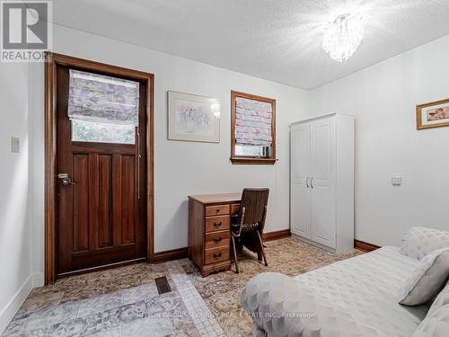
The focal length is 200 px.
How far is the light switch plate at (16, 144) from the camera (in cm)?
168.5
